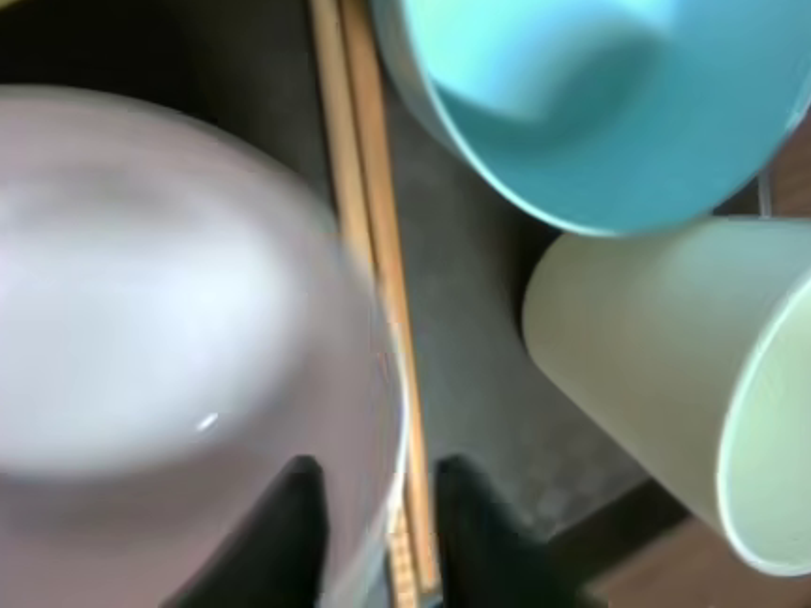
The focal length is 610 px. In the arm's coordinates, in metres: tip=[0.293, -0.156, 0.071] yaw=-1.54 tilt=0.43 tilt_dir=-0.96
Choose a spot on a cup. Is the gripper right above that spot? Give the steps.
Cup: pixel (749, 338)
Spot straight below the gripper: (286, 365)
Gap right in the picture ≈ 0.076 m
Gap up in the picture ≈ 0.018 m
Picture right, in the arm's axes = (cos(yaw), sin(yaw)) = (cos(-1.54), sin(-1.54)) = (0.031, -1.000)
Picture up, in the arm's axes = (-sin(yaw), cos(yaw)) = (1.000, 0.031)
Move = gap right × picture right + gap up × picture up = 0.076 × (0.031, -1.000) + 0.018 × (1.000, 0.031) = (0.020, -0.075) m
New position = tip + move = (0.293, -0.156) + (0.020, -0.075) = (0.313, -0.231) m
Length of the move = √(0.020² + (-0.075)²) = 0.078 m
Lined up (within 0.02 m)? 0.078 ≥ 0.02, so no
